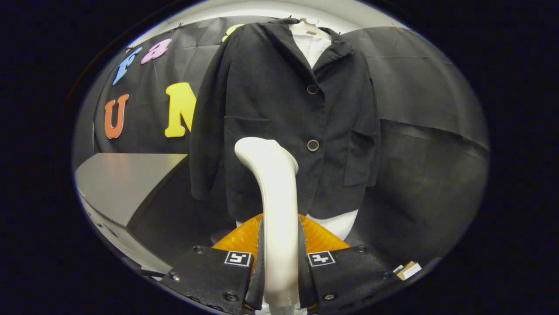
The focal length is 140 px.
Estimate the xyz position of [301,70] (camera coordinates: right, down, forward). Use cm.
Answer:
(3.3, -18.9, 20.9)

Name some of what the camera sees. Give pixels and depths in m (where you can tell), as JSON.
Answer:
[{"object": "jacket", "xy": [279, 114], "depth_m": 0.232}, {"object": "steamer", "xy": [275, 197]}, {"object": "grey desk", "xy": [122, 179]}, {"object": "hanger", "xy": [311, 24]}, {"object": "white shirt", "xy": [312, 45]}]

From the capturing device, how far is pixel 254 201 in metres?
0.25

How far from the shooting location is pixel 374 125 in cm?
30.6

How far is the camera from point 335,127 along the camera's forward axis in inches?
10.51

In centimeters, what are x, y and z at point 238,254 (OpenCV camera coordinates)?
(-2.7, 6.6, 6.3)

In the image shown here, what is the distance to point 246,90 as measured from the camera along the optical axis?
0.686 ft

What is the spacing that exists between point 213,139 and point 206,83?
0.14 metres

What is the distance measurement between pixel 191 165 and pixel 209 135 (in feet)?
0.28

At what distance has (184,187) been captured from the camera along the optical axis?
27.6 cm

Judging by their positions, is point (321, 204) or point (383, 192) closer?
point (321, 204)

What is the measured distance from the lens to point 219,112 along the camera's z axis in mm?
239

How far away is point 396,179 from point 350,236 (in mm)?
529

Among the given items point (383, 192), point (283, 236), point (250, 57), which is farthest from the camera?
point (383, 192)

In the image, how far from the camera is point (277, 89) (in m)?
0.22

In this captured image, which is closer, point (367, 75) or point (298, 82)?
point (298, 82)

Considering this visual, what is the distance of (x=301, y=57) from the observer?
0.636 ft

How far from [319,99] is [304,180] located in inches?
7.17
